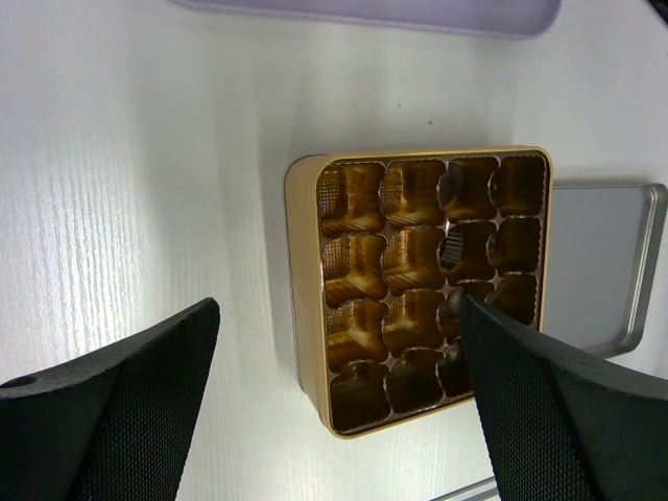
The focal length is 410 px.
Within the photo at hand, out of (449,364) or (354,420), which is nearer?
(354,420)

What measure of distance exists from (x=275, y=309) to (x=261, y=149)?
0.109 metres

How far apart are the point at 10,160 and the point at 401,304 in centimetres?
24.5

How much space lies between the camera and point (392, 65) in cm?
28.6

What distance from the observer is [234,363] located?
0.283 meters

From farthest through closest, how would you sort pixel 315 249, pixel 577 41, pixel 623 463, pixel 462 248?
1. pixel 577 41
2. pixel 462 248
3. pixel 315 249
4. pixel 623 463

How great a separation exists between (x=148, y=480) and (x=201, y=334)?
4.6cm

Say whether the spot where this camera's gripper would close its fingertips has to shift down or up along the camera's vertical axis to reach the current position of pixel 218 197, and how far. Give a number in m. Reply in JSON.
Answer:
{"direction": "up", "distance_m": 0.053}

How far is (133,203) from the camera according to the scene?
0.782 ft

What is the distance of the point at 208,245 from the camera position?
0.260 m

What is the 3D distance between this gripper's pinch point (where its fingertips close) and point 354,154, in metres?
0.108

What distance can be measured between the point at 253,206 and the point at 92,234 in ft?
0.309

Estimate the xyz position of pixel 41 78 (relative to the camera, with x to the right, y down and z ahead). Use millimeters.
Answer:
(-155, -90, 210)

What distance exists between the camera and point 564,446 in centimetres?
7.9

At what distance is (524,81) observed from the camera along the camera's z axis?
33.3 cm

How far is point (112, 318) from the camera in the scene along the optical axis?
24.6 centimetres

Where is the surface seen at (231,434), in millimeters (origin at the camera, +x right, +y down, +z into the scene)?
(-78, 131, 292)

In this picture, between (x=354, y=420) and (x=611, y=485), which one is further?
(x=354, y=420)

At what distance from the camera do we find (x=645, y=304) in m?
0.459

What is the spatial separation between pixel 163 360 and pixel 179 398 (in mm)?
16

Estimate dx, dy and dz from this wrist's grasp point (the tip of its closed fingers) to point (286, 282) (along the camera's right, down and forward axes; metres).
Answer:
(-0.036, 0.002, 0.137)

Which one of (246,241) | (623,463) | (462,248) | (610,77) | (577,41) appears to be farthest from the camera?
(610,77)

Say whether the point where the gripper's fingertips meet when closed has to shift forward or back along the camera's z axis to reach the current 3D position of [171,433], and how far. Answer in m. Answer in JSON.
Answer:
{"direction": "back", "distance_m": 0.040}

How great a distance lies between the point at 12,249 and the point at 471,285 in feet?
0.920

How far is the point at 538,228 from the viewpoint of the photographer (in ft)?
0.965

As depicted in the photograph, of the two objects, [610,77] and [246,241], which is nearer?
[246,241]

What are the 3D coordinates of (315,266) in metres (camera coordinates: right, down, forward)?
(-0.014, 0.008, 0.233)
